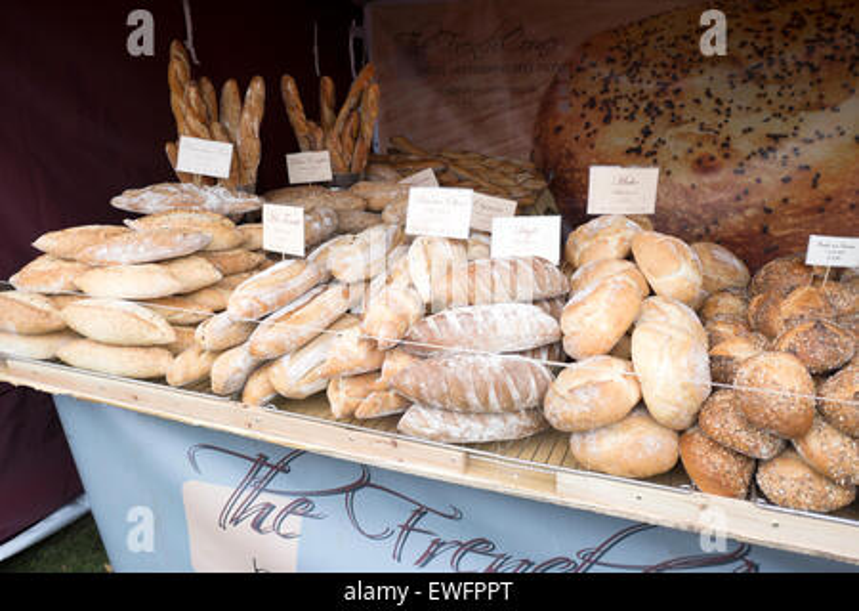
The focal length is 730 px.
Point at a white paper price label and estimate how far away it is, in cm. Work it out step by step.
Location: (527, 237)
Endpoints: (493, 235), (560, 239)
Size in the image = sqrt((560 - 493)**2 + (239 - 235)**2) = 67 px
Actual size ~ 12.2 cm
Depth = focal length * actual size / size in the image = 730 * 12.2 / 67 = 132.9 cm
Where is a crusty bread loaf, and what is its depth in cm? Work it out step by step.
Location: (474, 382)
Endpoints: (390, 382), (550, 382)
Size in the image = 550 - 390 = 160 px
Actual size ~ 24.9 cm
Depth = focal length * actual size / size in the image = 730 * 24.9 / 160 = 113.6 cm
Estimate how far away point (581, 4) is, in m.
2.278
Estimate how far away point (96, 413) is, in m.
1.533
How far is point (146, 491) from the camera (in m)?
1.542
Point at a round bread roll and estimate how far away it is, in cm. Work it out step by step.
Location: (670, 361)
Endpoints: (659, 296), (680, 428)
Size in the image = sqrt((680 - 659)**2 + (428 - 296)**2) = 134 px
Actual size ~ 19.6 cm
Depth = focal length * actual size / size in the image = 730 * 19.6 / 134 = 106.8 cm
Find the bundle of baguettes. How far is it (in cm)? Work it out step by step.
Location: (216, 121)
Endpoints: (172, 42), (254, 191)
Size in the image = sqrt((254 - 172)**2 + (191 - 42)**2) = 170 px
Actual size ~ 42.1 cm
Depth = focal length * actual size / size in the image = 730 * 42.1 / 170 = 180.8 cm
